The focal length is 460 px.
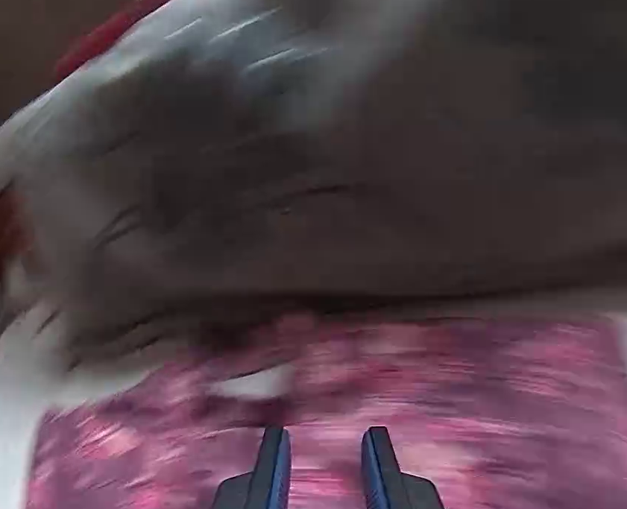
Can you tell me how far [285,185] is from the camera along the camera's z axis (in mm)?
235

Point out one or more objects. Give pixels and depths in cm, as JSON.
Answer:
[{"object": "blurred floral garment", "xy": [455, 405], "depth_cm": 21.9}]

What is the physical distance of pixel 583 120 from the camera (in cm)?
17.0

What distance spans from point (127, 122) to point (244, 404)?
7.52 inches

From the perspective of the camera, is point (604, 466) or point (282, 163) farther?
point (282, 163)

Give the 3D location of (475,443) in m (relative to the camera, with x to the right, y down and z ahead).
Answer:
(0.078, 0.089, 0.197)

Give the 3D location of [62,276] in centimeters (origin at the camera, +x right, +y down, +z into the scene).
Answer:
(-19.4, 1.2, 32.0)

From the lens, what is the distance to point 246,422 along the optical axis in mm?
258

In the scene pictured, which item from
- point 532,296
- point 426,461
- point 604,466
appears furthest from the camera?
point 532,296

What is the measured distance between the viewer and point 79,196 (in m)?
0.297

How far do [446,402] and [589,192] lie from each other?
0.127 meters

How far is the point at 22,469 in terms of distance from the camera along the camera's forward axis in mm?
332

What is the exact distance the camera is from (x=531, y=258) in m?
0.207

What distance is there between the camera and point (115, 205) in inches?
11.39

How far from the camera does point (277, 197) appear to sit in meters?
0.240

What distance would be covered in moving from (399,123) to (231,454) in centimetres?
19.2

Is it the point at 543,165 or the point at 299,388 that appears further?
the point at 299,388

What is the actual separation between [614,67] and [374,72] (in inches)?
4.26
